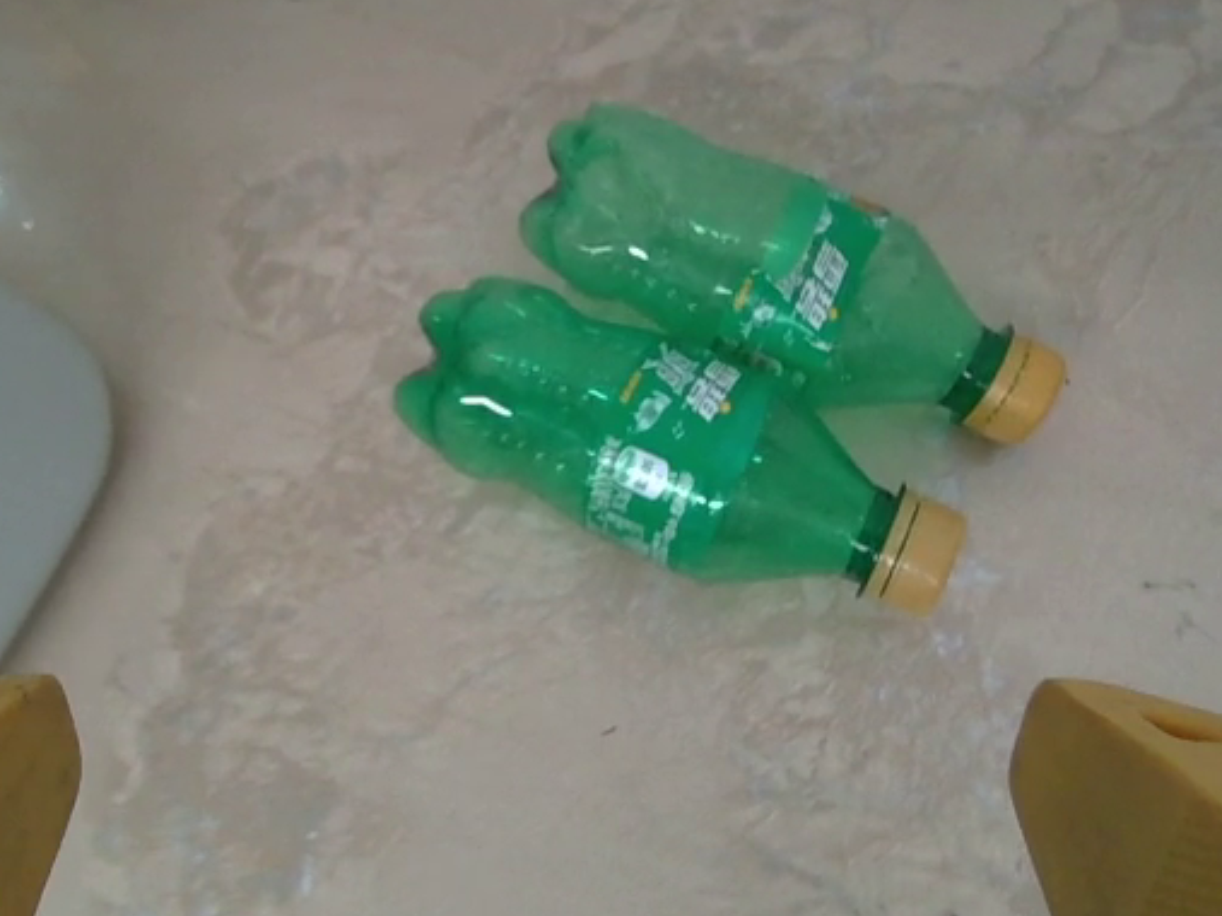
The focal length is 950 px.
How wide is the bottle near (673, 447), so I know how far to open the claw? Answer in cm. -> 5.6
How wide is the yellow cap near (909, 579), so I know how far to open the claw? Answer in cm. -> 1.7
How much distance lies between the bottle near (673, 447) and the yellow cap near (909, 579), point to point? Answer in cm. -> 6.7
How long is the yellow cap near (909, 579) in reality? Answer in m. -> 0.028
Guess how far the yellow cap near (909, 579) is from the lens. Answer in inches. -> 9.3
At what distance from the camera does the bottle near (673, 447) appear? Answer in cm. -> 24.3
